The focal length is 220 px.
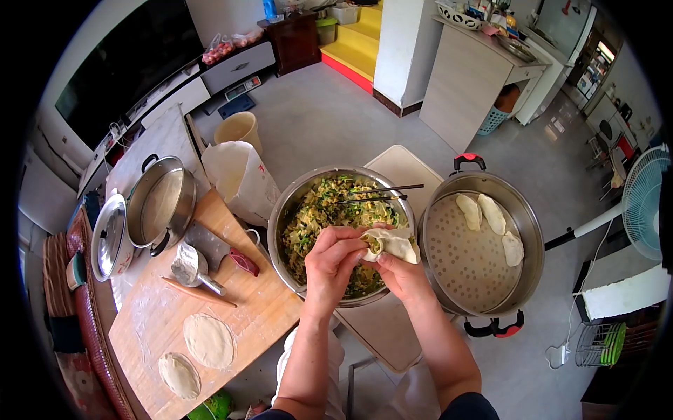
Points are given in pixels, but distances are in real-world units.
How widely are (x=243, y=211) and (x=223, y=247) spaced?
0.250 meters

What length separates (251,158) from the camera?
65.0 centimetres

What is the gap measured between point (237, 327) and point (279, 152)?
3.432ft

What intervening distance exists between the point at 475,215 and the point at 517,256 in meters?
0.162

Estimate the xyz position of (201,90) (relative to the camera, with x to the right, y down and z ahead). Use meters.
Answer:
(-1.123, -0.988, 1.132)

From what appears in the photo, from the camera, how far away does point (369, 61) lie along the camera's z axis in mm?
1366

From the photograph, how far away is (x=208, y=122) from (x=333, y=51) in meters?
1.212

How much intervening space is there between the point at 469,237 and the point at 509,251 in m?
0.122

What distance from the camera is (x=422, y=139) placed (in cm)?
123.4

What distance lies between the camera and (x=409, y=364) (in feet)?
1.457

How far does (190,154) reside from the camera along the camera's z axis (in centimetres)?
69.3

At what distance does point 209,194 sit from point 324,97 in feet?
4.056

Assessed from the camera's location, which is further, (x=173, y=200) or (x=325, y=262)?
(x=173, y=200)

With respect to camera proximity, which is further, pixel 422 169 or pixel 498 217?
pixel 422 169

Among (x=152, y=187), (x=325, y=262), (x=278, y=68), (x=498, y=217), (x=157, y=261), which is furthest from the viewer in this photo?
(x=278, y=68)

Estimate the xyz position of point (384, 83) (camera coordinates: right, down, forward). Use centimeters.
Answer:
(23.4, -88.7, 118.8)

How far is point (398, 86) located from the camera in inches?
44.06

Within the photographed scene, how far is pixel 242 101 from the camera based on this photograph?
138.3 centimetres

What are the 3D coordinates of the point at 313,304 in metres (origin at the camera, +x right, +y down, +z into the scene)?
(-0.050, 0.122, 0.291)

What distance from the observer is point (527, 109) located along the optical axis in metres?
1.120

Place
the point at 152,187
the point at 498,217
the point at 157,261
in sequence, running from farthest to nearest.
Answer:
the point at 152,187 > the point at 157,261 > the point at 498,217

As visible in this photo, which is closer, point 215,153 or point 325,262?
point 325,262

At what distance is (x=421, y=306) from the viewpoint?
12.74 inches
